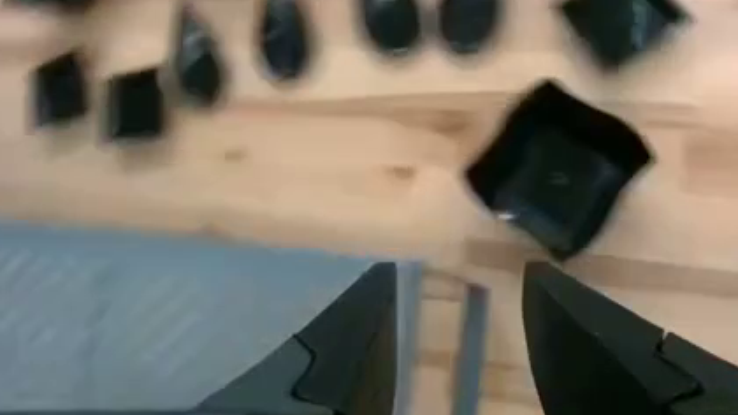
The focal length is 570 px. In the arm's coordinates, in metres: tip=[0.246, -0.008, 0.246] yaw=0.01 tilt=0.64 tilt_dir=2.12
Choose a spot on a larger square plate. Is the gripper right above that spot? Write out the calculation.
Larger square plate: at (559, 167)
Going straight down, the gripper lands at: (586, 296)
Gap right in the picture ≈ -0.013 m
Gap up in the picture ≈ 0.083 m
Picture right, in the arm's axes = (cos(yaw), sin(yaw)) = (cos(0.01), sin(0.01)) = (1.000, 0.010)
Picture up, in the arm's axes = (-sin(yaw), cos(yaw)) = (-0.010, 1.000)
Move = gap right * picture right + gap up * picture up = -0.013 * (1.000, 0.010) + 0.083 * (-0.010, 1.000) = (-0.014, 0.083) m
New position = tip + move = (0.246, -0.008) + (-0.014, 0.083) = (0.232, 0.075) m
Length of the move = sqrt((-0.014)^2 + 0.083^2) = 0.084 m
Lined up (within 0.02 m)? 0.084 >= 0.02, so no
